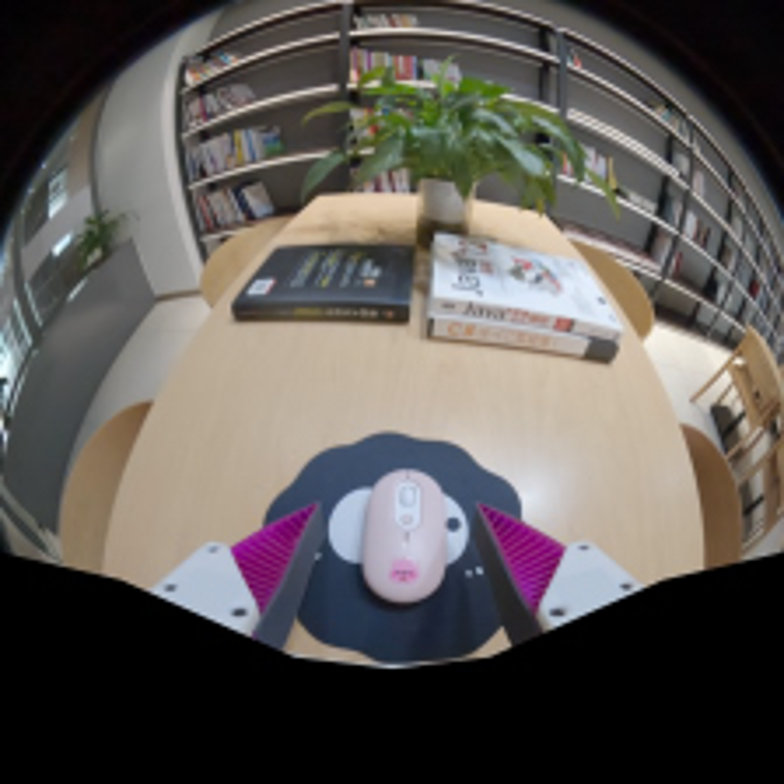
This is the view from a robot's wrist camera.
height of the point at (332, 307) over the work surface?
0.9 inches
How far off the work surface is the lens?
9.8 inches
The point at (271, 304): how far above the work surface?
1.0 inches
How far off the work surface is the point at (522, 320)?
1.5 inches
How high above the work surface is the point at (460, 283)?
2.1 inches
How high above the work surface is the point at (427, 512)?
1.2 inches
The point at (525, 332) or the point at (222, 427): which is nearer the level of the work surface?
the point at (222, 427)
